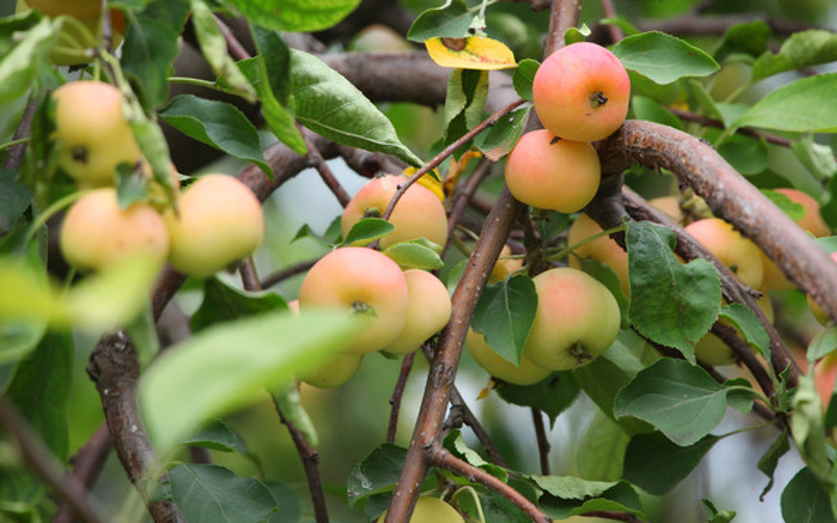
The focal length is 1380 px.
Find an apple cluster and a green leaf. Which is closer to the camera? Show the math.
Apple cluster: pixel (151, 220), depth ≈ 54.1 cm
Green leaf: pixel (235, 367), depth ≈ 42.7 cm
Compare the depths: 42.7 < 54.1
Closer to the camera: green leaf
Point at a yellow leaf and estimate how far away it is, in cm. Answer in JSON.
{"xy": [470, 54], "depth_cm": 79.7}
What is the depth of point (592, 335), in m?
0.77
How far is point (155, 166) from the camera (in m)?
0.54
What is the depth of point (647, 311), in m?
0.73
